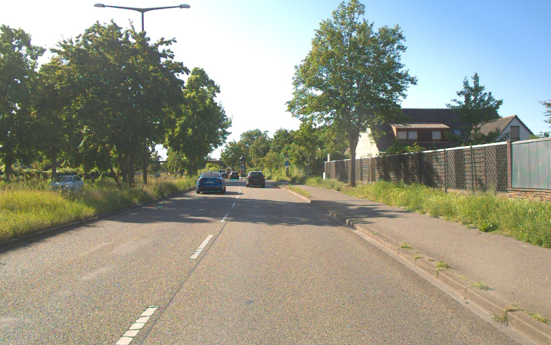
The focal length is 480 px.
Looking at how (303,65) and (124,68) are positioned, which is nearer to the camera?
(124,68)

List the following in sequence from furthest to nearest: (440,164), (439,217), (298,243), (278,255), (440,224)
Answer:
(440,164) > (439,217) > (440,224) > (298,243) > (278,255)

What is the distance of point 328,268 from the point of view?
7648mm

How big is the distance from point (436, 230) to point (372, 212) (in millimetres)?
5066

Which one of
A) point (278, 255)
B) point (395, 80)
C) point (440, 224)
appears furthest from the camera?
point (395, 80)

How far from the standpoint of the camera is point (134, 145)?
24.9 meters

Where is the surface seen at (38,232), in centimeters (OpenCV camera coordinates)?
(-540, 130, 1100)

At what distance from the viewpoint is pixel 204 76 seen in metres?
60.2

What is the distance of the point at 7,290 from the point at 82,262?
74.6 inches

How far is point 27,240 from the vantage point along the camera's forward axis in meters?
10.2

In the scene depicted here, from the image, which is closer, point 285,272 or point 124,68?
point 285,272

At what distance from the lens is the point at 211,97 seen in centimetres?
6112

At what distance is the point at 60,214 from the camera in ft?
42.1

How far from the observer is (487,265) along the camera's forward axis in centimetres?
707

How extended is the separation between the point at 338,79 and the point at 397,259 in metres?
22.7

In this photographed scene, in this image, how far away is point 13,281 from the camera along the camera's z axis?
6.83 metres

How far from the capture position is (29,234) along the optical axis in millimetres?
10535

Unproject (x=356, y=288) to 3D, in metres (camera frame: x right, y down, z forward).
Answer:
(1.08, 1.48, 6.39)

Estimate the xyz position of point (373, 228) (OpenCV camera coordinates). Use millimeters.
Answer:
(2411, 1325, 11742)

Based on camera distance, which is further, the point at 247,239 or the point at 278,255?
the point at 247,239

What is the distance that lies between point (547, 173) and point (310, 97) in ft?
53.3

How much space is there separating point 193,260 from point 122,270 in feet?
3.85

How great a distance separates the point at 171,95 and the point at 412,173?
14.3 m
